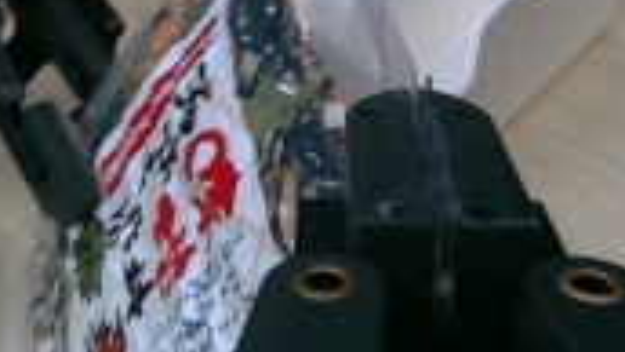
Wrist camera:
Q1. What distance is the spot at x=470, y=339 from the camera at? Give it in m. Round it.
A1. About 0.08 m

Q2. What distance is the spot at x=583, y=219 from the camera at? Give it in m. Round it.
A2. About 0.31 m

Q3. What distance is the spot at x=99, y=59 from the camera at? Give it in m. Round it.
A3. About 0.29 m

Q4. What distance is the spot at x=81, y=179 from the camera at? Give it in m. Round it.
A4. About 0.25 m

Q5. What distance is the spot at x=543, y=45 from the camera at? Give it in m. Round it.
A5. About 0.32 m

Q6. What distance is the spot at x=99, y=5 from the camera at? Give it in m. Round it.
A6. About 0.31 m

